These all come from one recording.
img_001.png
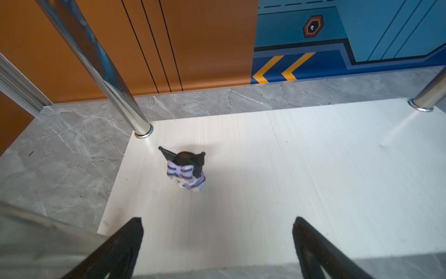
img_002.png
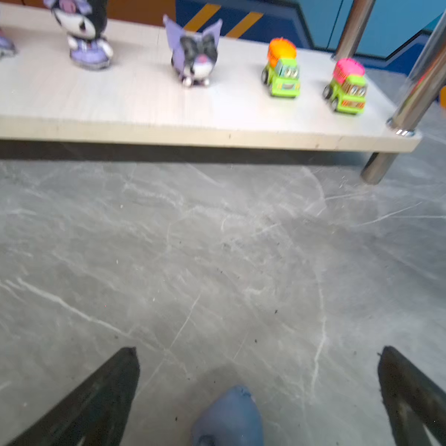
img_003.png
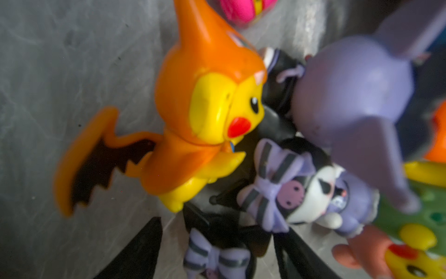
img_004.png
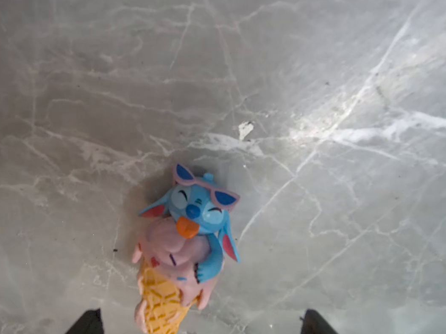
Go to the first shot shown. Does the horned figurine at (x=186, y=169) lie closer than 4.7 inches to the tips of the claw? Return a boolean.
True

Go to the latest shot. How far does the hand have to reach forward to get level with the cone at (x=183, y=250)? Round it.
1 inch.

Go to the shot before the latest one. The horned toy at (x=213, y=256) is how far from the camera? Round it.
About 3 inches.

